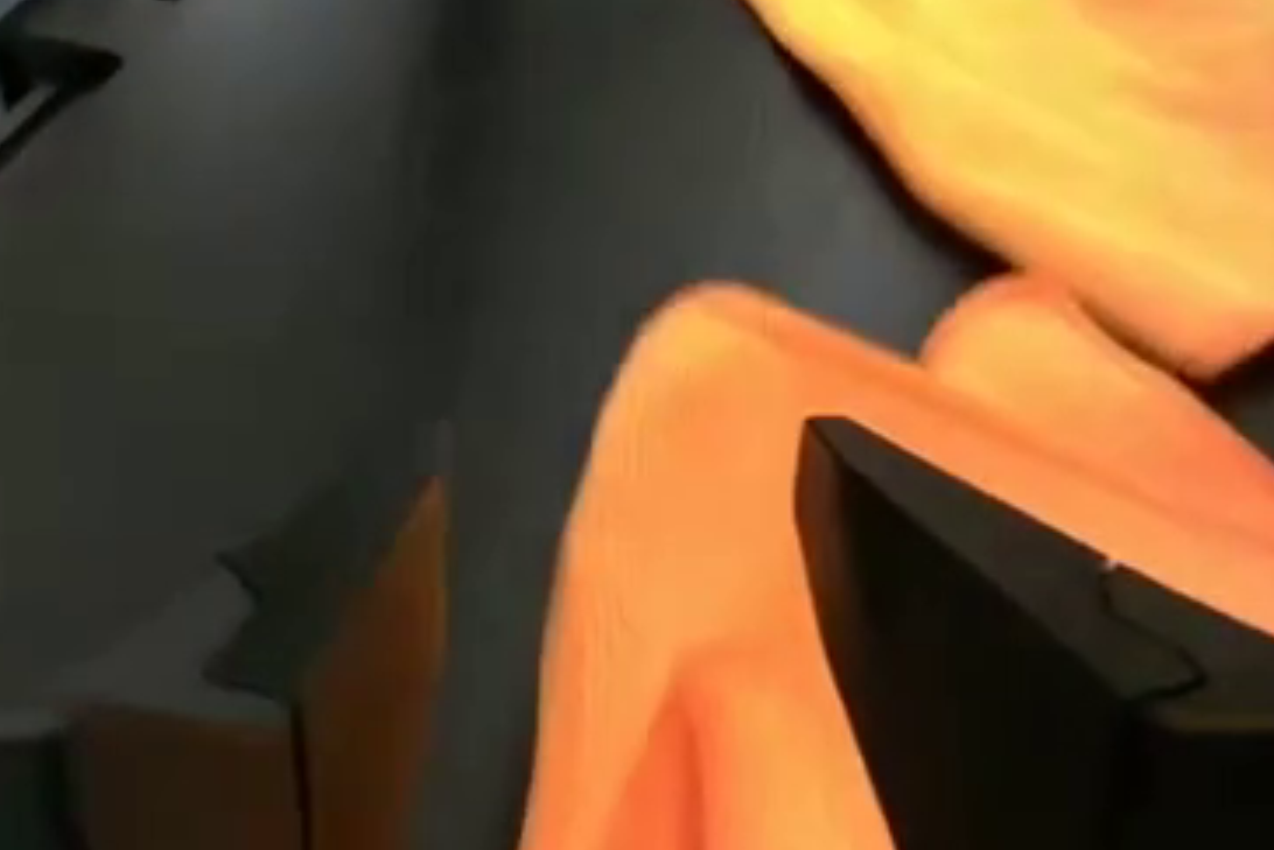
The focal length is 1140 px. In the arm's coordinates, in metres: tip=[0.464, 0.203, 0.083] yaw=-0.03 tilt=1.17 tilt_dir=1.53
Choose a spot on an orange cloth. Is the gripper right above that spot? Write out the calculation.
Orange cloth: at (1258, 106)
Where the gripper would land: (570, 792)
Gap right in the image ≈ 0.172 m
Gap up in the image ≈ 0.159 m
Image right, in the arm's axes = (cos(yaw), sin(yaw)) = (cos(-0.03), sin(-0.03)) = (1.000, -0.030)
Image up, in the arm's axes = (-sin(yaw), cos(yaw)) = (0.030, 1.000)
Move = gap right × image right + gap up × image up = 0.172 × (1.000, -0.030) + 0.159 × (0.030, 1.000) = (0.177, 0.154) m
Target = tip + move = (0.464, 0.203) + (0.177, 0.154) = (0.641, 0.357) m
Distance to move = √(0.177² + 0.154²) = 0.235 m
Lined up (within 0.02 m)? 0.235 ≥ 0.02, so no
